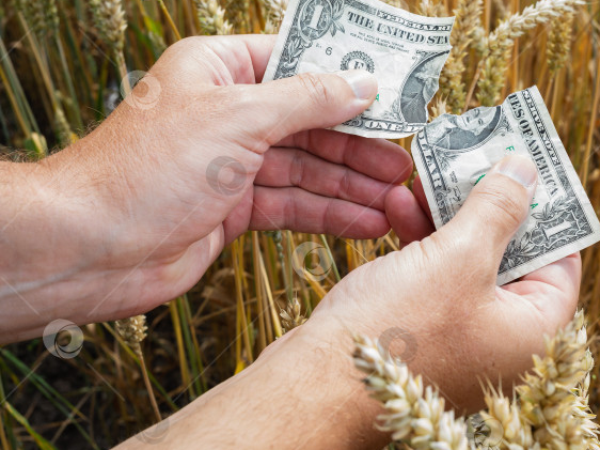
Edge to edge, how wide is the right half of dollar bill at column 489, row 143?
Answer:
63 mm.
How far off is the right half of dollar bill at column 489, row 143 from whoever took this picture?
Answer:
357 mm.
